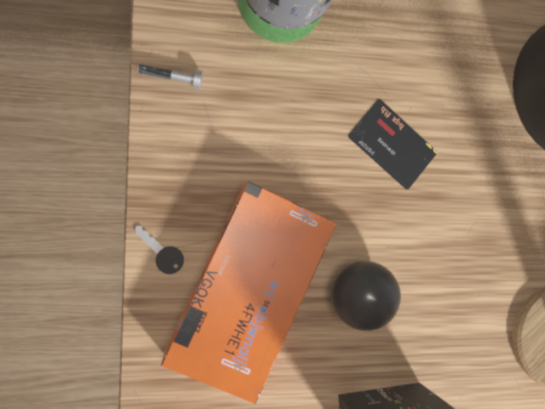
From where the picture was taken, the surface at (x=280, y=324) is about 48 centimetres away.
From where the picture was taken, the box at (x=249, y=293) is about 48 centimetres away.
From where the picture was taken, the bolt at (x=173, y=75) is about 50 centimetres away.
From where the picture was taken, the key at (x=163, y=253) is about 50 centimetres away.
From where the picture was taken, the surface at (x=20, y=296) is about 109 centimetres away.
From where the picture was taken, the surface at (x=275, y=304) is about 48 centimetres away.
The range from the camera to the card at (x=392, y=144) is 54 centimetres.
